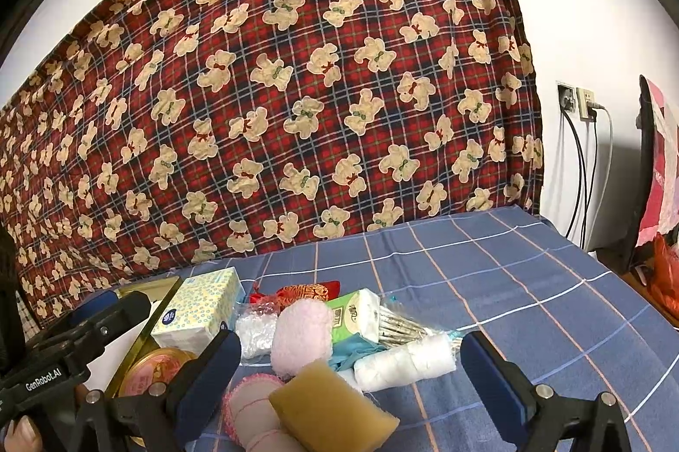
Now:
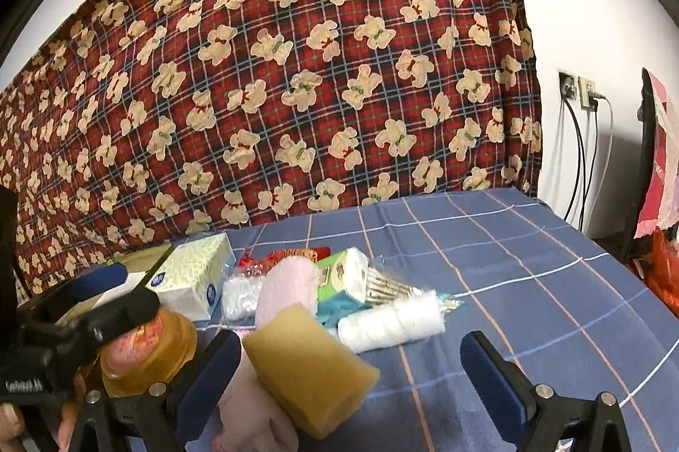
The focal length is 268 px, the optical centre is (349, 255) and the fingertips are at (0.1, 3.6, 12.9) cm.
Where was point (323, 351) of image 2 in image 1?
[348, 404]
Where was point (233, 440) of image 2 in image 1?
out of view
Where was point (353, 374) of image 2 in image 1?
[375, 424]
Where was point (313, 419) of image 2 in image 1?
out of view
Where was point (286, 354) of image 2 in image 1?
[312, 408]
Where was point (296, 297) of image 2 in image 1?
[311, 342]
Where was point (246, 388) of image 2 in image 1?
[272, 435]
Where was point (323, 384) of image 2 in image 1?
[346, 432]
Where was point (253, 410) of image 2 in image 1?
out of view
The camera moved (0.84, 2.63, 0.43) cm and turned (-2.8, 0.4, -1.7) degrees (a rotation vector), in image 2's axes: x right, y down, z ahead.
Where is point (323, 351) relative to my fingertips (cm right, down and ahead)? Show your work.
In image 1: (348, 404)
Lens distortion: too large to triangulate
Estimated depth: about 12.6 cm
Right of the camera: about -1.3 cm
Down from the camera: about 4.7 cm
Offset = (right, down, depth) - fingertips = (-1.3, 4.7, 12.6) - (0.1, 3.6, 12.9) = (-1.4, 1.1, -0.3) cm
Between the fingers? yes
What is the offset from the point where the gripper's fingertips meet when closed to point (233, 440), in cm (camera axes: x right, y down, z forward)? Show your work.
In image 1: out of view, so can't triangulate
Estimated depth: about 11.5 cm
Right of the camera: about -6.7 cm
Down from the camera: about 10.5 cm
Offset = (right, down, depth) - fingertips = (-6.7, 10.5, 11.5) - (0.1, 3.6, 12.9) = (-6.8, 6.9, -1.4) cm
Between the fingers? no
